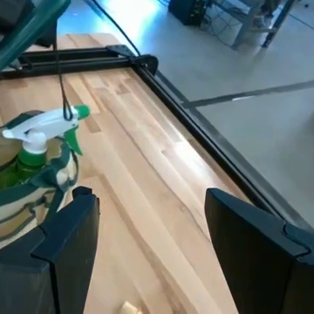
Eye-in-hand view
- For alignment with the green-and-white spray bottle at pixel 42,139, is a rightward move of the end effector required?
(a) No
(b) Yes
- a
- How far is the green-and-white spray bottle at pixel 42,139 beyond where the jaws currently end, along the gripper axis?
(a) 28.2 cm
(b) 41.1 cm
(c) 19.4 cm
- c
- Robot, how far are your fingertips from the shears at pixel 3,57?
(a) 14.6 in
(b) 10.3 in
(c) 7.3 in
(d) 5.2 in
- c
